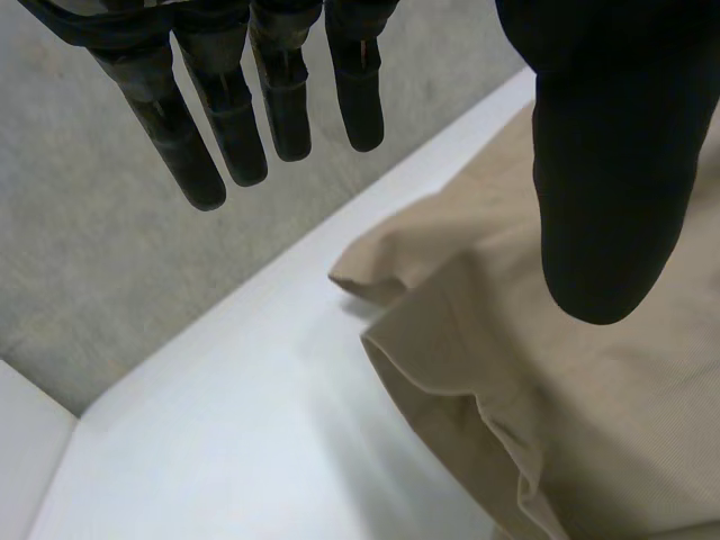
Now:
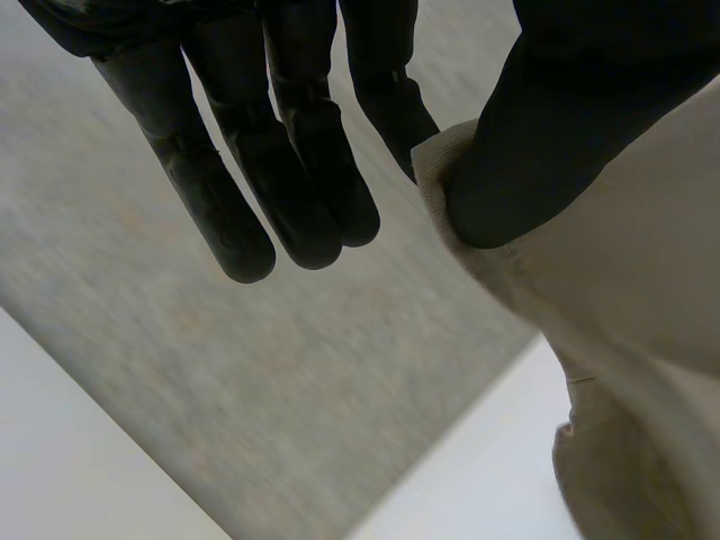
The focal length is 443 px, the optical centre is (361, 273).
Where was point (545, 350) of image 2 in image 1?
[353, 210]
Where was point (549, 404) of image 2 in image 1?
[338, 254]
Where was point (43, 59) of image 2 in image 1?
out of view
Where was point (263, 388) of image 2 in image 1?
[46, 208]
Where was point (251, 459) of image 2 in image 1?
[29, 282]
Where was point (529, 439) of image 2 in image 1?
[310, 281]
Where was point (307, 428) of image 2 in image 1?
[99, 257]
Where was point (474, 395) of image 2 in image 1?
[282, 245]
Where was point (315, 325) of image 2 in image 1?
[114, 148]
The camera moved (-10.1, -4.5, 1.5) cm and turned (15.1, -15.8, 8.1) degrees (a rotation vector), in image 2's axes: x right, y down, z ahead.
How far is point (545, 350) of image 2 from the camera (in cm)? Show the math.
Same point in image 1: (353, 210)
Lens distortion: small
Corrected for the turn = (353, 210) rotated by (-15.1, 15.8, -8.1) degrees = (477, 321)
Shift in x = 477 − 545 = -68 px
Pixels from centre = 477 − 361 = 116 px
Depth = (focal length × move right − pixels from centre × move ahead) / shift = (443 × (-10.1) − 116 × 1.5) / (-68) = (-4474.3 − 174) / (-68) = -4648.3 / (-68) = 68.4 cm
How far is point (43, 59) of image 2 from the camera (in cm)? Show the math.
Same point in image 1: out of view, so can't triangulate
Depth by eye ≈ 67.0 cm
